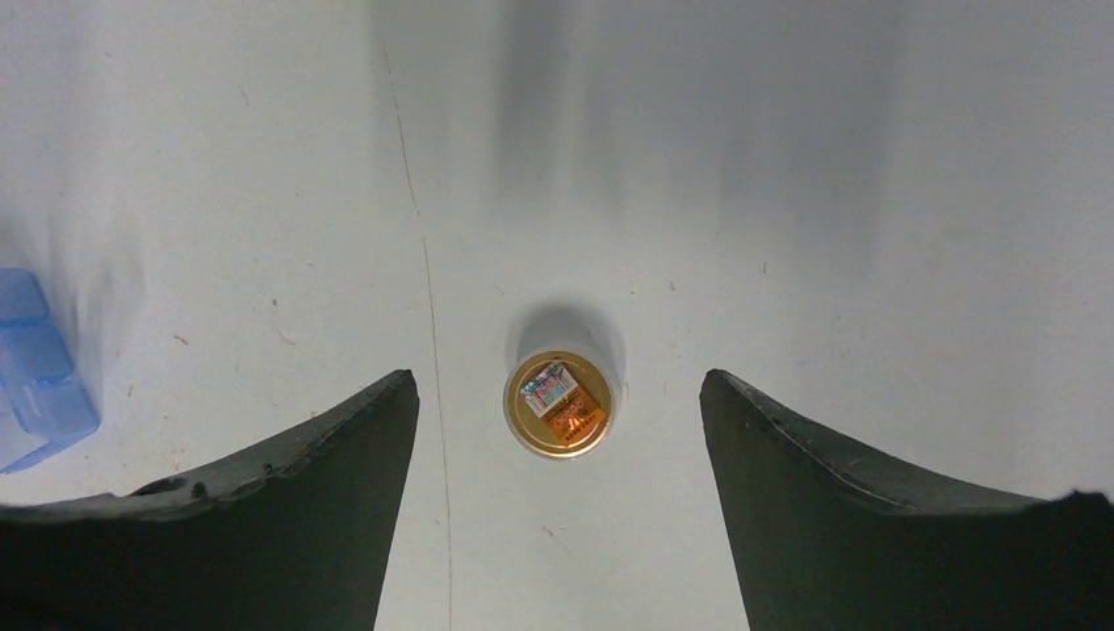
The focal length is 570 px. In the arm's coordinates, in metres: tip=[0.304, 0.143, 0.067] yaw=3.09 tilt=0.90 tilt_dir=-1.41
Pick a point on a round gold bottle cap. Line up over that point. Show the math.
Round gold bottle cap: pixel (558, 401)
Going straight down, the gripper lands at: (592, 367)
Error right in the image ~ -0.011 m
Error up in the image ~ -0.012 m
Image right, in the arm's axes = (cos(yaw), sin(yaw)) = (cos(3.09), sin(3.09)) = (-0.999, 0.052)
Image up, in the arm's axes = (-sin(yaw), cos(yaw)) = (-0.052, -0.999)
Move = error right * image right + error up * image up = -0.011 * (-0.999, 0.052) + (-0.012) * (-0.052, -0.999) = (0.012, 0.011) m
Goal = tip + move = (0.304, 0.143) + (0.012, 0.011) = (0.316, 0.154) m
Length of the move = sqrt(0.012**2 + 0.011**2) = 0.016 m
Lined up to begin with (within 0.02 m)? 0.016 < 0.02, so yes
